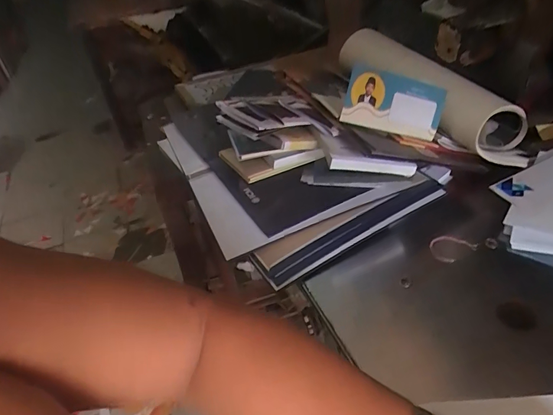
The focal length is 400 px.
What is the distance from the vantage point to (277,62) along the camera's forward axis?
1.026 m

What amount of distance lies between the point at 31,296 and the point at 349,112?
15.51 inches

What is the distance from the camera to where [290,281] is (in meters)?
0.494

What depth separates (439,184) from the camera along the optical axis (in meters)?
0.585

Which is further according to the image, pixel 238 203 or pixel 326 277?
pixel 238 203

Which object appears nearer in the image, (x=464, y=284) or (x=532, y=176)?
(x=464, y=284)

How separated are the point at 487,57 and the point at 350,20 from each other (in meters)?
0.481

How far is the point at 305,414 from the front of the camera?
0.253m

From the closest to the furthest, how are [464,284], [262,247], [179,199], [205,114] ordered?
[464,284] < [262,247] < [205,114] < [179,199]

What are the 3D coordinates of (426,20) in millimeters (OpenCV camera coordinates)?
(265, -330, 703)

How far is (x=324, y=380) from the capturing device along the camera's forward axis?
0.264 m

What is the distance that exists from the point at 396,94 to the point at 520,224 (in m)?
0.225

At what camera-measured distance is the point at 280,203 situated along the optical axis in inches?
22.38

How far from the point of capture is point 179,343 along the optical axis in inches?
10.57

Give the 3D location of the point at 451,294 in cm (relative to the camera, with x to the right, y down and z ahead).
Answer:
(20.1, 10.0, 45.7)

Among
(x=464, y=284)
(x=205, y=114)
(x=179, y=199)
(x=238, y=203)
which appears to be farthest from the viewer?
(x=179, y=199)

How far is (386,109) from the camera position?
1.636ft

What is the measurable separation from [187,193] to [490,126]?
23.14 inches

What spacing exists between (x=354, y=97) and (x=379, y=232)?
0.594ft

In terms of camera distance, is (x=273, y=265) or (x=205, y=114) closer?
(x=273, y=265)

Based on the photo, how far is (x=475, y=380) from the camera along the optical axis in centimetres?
39.5

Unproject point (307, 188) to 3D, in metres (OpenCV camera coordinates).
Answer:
(0.045, -0.027, 0.577)

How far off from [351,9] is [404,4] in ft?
0.529
